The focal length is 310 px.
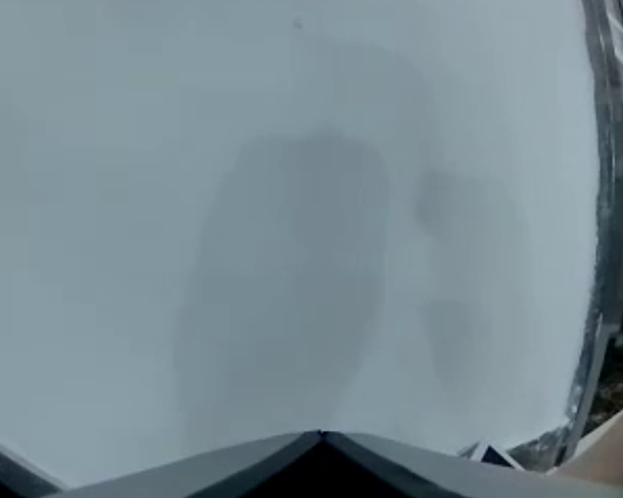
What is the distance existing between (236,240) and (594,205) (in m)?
0.650

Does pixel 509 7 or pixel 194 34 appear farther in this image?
pixel 509 7

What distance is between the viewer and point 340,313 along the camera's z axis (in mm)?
343

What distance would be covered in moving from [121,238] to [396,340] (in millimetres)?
321

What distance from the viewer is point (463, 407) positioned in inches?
16.12

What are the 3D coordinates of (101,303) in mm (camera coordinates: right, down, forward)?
(-200, 50, 268)

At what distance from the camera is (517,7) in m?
0.402

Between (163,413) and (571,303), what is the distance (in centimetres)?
66.9

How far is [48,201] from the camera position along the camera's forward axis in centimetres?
24.9

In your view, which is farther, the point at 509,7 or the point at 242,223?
the point at 509,7

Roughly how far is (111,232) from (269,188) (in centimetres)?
15.7

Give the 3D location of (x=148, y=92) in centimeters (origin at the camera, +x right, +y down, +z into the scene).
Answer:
(-15.7, -15.1, 27.1)

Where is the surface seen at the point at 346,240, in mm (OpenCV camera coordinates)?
(38, -9, 339)

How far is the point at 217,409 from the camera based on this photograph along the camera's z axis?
0.306 meters

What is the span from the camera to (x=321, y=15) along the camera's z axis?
0.315 m

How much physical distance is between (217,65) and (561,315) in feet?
2.133

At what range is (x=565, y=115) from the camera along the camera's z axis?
0.442 m

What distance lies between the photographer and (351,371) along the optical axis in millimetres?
351

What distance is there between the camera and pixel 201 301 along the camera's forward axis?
0.298 metres

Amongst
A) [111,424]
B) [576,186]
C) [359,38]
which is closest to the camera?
[111,424]

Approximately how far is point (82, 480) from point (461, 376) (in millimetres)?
502

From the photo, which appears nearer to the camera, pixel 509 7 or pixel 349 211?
pixel 349 211

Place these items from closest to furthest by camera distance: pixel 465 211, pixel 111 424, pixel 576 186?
pixel 111 424 → pixel 465 211 → pixel 576 186
